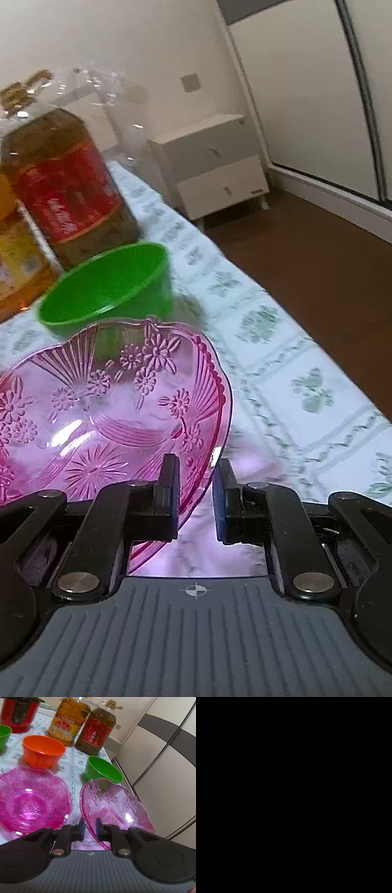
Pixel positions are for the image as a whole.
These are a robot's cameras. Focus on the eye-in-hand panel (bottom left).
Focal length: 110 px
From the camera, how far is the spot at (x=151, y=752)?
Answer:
Around 137.6 centimeters.
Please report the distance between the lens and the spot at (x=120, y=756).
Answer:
Around 203.6 centimeters.
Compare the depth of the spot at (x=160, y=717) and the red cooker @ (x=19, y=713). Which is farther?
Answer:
The spot at (x=160, y=717).
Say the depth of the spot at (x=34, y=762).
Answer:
Around 27.9 centimeters.
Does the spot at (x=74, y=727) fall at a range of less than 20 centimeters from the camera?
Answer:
No.
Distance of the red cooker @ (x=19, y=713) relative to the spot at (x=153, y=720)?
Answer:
Around 185.2 centimeters.
